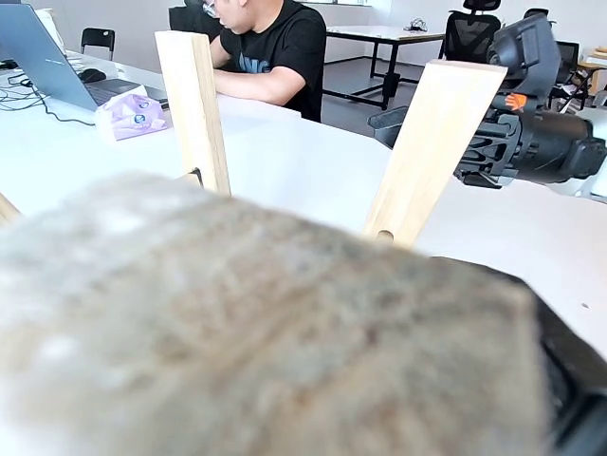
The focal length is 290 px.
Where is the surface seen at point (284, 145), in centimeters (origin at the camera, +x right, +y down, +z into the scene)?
(-6.7, -22.6, 64.1)

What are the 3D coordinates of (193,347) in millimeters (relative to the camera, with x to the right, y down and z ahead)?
(-27, 22, 64)

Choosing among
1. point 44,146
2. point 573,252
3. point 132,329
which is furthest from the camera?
point 44,146

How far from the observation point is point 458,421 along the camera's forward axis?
0.070m

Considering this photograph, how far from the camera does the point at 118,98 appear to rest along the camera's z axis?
1.993 ft

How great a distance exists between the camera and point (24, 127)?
65.0 cm

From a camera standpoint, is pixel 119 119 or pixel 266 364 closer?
pixel 266 364

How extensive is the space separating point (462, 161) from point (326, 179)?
1.111 ft

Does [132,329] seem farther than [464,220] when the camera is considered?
No

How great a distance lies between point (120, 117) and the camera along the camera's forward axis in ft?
1.992

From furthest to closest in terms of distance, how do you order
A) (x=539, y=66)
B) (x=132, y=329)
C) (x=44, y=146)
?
(x=44, y=146)
(x=539, y=66)
(x=132, y=329)

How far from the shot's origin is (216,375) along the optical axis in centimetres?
5.6

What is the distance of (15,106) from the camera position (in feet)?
2.471

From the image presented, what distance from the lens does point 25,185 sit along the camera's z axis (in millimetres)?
463

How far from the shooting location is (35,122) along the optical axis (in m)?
0.679

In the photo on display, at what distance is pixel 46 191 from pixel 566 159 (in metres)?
0.647

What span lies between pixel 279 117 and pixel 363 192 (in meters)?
0.434

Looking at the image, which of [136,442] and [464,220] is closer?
[136,442]

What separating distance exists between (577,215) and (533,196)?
0.071 meters

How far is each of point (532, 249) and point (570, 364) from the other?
0.407 m

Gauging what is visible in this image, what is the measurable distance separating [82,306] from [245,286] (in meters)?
0.041

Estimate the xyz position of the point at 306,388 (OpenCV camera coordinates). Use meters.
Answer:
(-0.002, 0.038, 0.077)

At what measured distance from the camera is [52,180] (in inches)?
18.84
